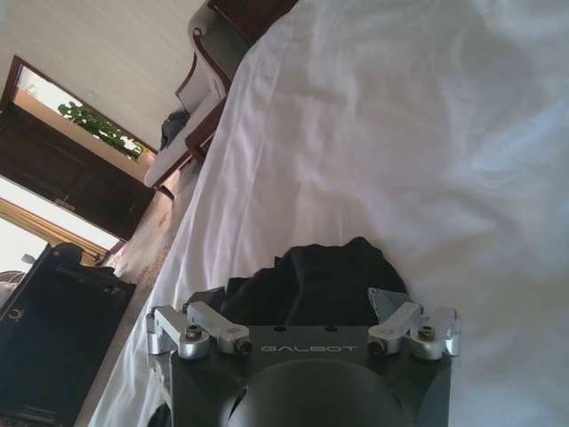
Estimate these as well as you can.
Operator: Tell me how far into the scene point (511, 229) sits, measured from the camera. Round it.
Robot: 24 centimeters
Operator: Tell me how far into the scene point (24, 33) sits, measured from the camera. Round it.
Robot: 349 centimeters
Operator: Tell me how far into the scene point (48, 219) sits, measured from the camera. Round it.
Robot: 456 centimeters
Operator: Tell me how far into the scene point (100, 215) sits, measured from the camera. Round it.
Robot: 455 centimeters
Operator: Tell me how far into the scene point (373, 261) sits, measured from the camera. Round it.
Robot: 30 centimeters
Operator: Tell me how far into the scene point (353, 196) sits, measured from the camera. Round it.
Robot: 38 centimeters
